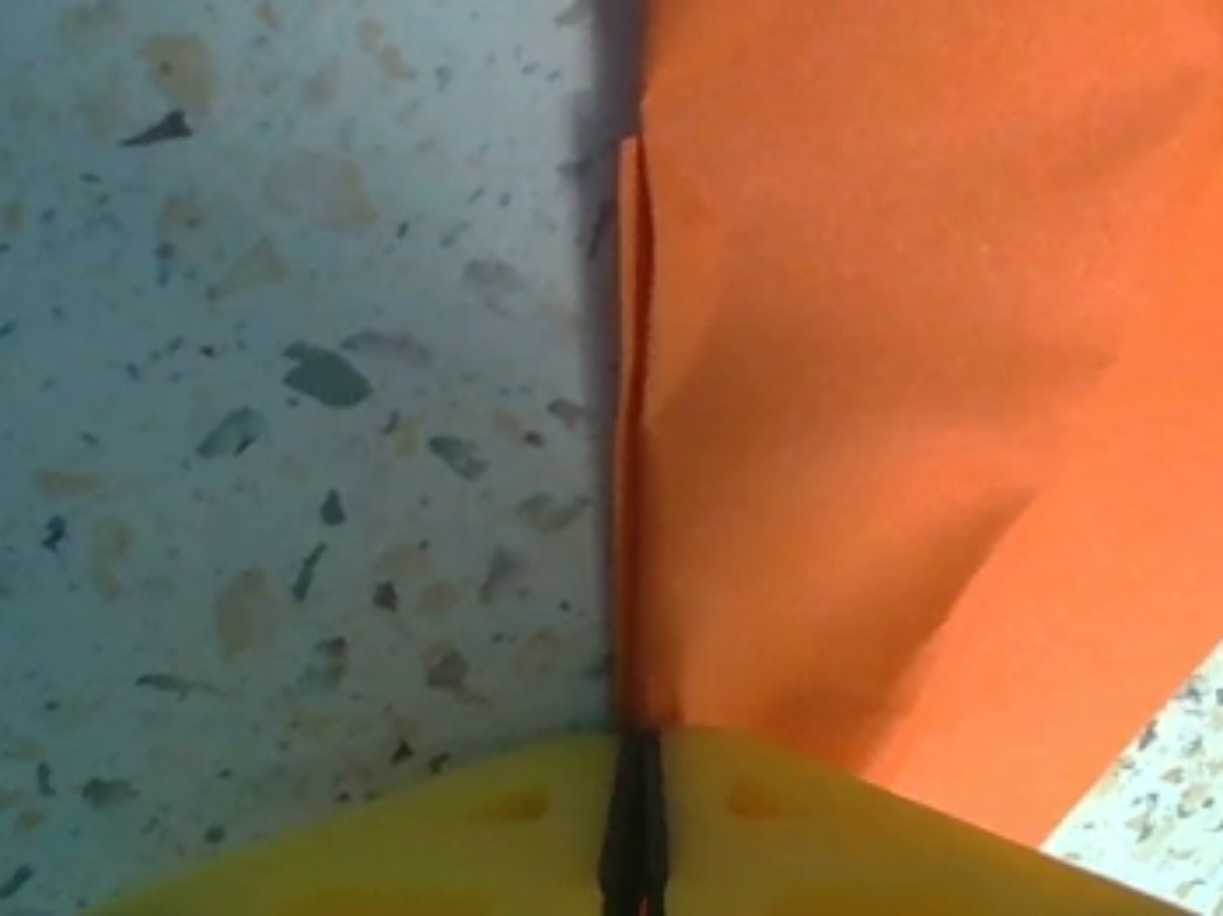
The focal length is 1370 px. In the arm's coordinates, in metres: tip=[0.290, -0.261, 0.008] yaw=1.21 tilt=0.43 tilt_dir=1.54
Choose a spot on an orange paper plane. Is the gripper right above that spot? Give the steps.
Orange paper plane: at (1001, 85)
Where the gripper would land: (632, 790)
Error right in the picture ≈ 0.023 m
Error up in the picture ≈ 0.047 m
Picture right, in the arm's axes = (cos(yaw), sin(yaw)) = (cos(1.21), sin(1.21)) = (0.353, 0.936)
Picture up, in the arm's axes = (-sin(yaw), cos(yaw)) = (-0.936, 0.353)
Move = error right × picture right + error up × picture up = 0.023 × (0.353, 0.936) + 0.047 × (-0.936, 0.353) = (-0.036, 0.038) m
Target = tip + move = (0.290, -0.261) + (-0.036, 0.038) = (0.254, -0.223) m
Length of the move = √((-0.036)² + 0.038²) = 0.052 m
Lined up (within 0.02 m)? 0.052 ≥ 0.02, so no
